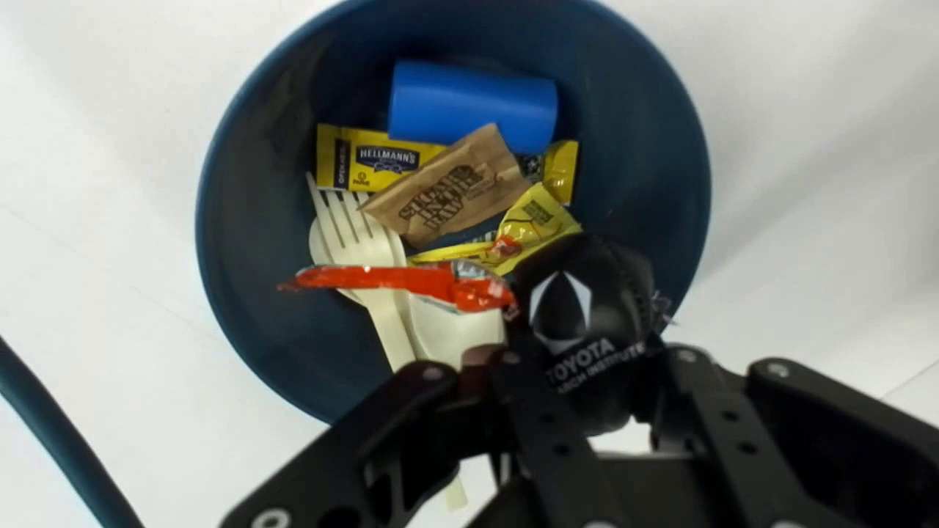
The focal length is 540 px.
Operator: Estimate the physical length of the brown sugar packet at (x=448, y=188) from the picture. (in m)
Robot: 0.055
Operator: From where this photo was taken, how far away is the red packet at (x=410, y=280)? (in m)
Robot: 0.175
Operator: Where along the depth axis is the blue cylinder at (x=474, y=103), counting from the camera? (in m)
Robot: 0.191
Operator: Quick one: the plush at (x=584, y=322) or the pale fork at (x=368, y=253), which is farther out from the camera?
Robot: pale fork
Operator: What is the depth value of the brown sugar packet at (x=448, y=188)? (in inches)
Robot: 8.0
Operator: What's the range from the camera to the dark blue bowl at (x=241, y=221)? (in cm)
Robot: 17.9
